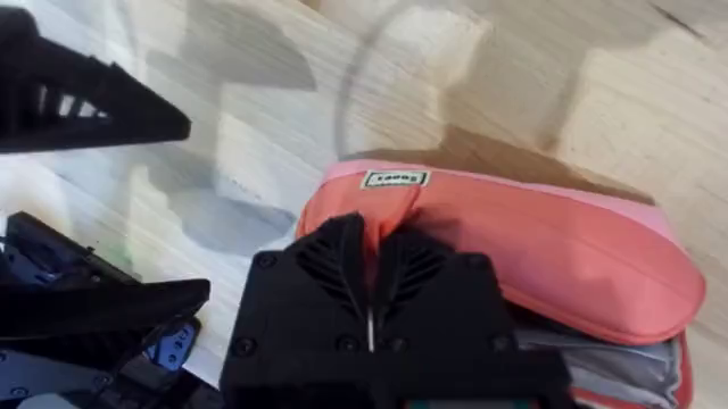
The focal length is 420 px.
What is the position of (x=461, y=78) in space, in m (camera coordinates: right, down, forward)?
(0.055, -0.072, 0.249)

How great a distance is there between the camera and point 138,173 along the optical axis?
336mm

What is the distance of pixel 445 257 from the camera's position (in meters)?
0.168

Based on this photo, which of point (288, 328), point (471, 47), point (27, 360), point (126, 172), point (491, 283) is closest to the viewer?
point (288, 328)

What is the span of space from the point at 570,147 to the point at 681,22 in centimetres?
8.0

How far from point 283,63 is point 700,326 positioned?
1.059ft

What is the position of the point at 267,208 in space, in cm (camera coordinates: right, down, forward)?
(-7.8, 0.7, 31.9)

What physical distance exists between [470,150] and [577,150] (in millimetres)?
62

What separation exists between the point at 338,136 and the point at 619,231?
17.3 centimetres

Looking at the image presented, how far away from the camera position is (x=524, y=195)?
8.52 inches

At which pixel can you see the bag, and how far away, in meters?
(546, 250), 0.204 meters

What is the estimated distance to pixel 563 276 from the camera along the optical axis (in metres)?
0.194

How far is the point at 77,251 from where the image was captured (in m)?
0.377

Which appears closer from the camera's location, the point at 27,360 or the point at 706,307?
the point at 27,360

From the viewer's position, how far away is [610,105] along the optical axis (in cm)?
23.5

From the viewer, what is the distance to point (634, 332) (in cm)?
18.0

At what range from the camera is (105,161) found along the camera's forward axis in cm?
34.0

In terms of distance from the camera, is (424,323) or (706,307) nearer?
(424,323)
